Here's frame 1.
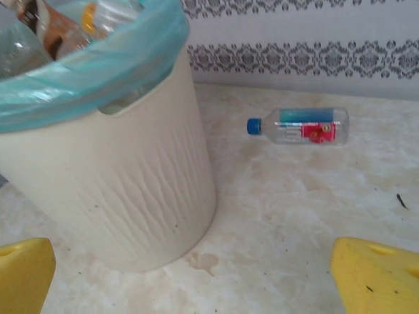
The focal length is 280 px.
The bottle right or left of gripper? Right
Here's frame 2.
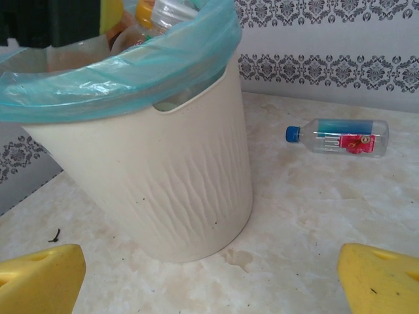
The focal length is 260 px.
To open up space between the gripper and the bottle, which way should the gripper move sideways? Left
